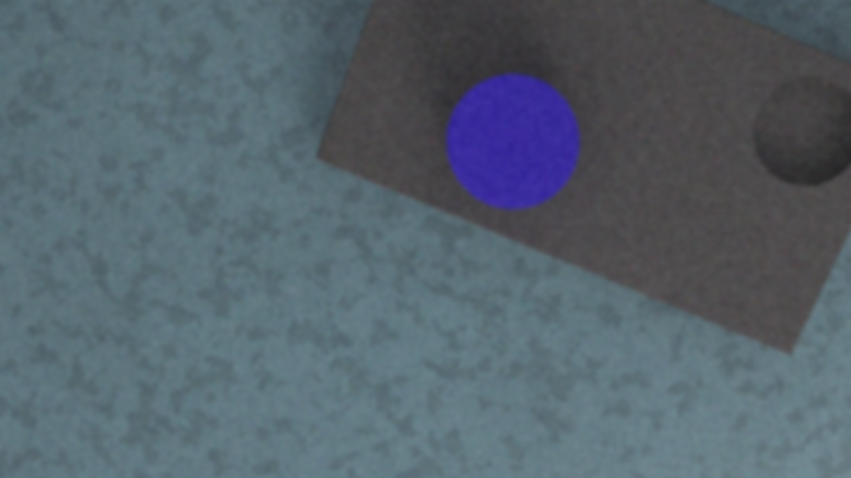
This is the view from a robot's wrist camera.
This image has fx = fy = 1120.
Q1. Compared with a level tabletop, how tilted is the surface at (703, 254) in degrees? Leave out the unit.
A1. 0

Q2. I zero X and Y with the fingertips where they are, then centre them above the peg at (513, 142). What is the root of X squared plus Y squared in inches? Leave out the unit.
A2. 2.2

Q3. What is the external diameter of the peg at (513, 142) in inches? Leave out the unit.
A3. 1.3

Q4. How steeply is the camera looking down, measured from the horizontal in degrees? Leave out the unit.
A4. 80

